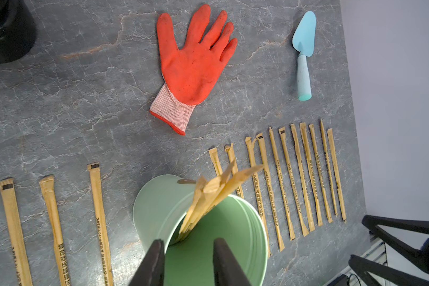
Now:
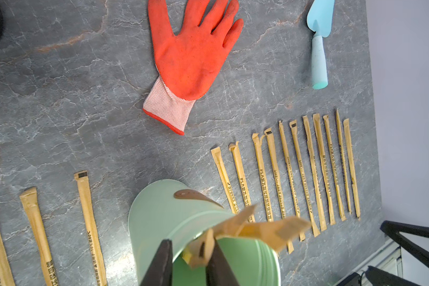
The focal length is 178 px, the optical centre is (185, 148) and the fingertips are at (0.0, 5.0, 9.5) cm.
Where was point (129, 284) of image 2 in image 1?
[131, 271]
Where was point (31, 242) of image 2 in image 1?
[45, 226]
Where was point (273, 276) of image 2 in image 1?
[262, 250]
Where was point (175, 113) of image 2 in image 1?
[177, 116]
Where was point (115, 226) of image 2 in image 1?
[121, 215]
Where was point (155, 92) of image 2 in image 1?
[160, 97]
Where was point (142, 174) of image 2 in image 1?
[147, 169]
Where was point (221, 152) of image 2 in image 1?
[217, 153]
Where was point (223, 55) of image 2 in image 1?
[220, 67]
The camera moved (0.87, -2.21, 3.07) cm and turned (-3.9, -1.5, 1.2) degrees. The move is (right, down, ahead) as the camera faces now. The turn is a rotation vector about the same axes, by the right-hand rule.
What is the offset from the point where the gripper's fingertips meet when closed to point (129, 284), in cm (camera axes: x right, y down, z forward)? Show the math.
In image 1: (131, 271)
Lens distortion: small
Without the rotation = (131, 271) rotated by (3.9, 1.5, -1.2) degrees = (141, 254)
Disparity in y = 254 - 284 = -30 px
Pixels from centre = 254 - 148 = 106 px
Depth = (focal length × move down - pixels from centre × move ahead) / disparity = (178 × (-2.21) - 106 × 3.07) / (-30) = (-393.38 - 325.42) / (-30) = -718.8 / (-30) = 24.0 cm
Right of the camera ≈ -7.6 cm
Down from the camera ≈ 17.2 cm
From the fingertips = (right, down, depth) - fingertips = (-7.6, 17.2, 24.0) - (0.0, 5.0, 9.5) = (-7.6, 12.2, 14.5) cm
Would closing now pinch that exact spot? no
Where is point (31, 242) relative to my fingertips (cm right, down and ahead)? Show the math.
In image 1: (45, 226)
Lens distortion: small
Without the rotation = (45, 226) rotated by (3.9, 1.5, -1.2) degrees = (57, 213)
Disparity in y = 213 - 242 = -29 px
Pixels from centre = 213 - 148 = 65 px
Depth = (focal length × move down - pixels from centre × move ahead) / disparity = (178 × (-2.21) - 65 × 3.07) / (-29) = (-393.38 - 199.55) / (-29) = -592.93 / (-29) = 20.4 cm
Right of the camera ≈ -17.7 cm
Down from the camera ≈ 10.2 cm
From the fingertips = (right, down, depth) - fingertips = (-17.7, 10.2, 20.4) - (0.0, 5.0, 9.5) = (-17.7, 5.2, 10.9) cm
Would closing now pinch that exact spot? no
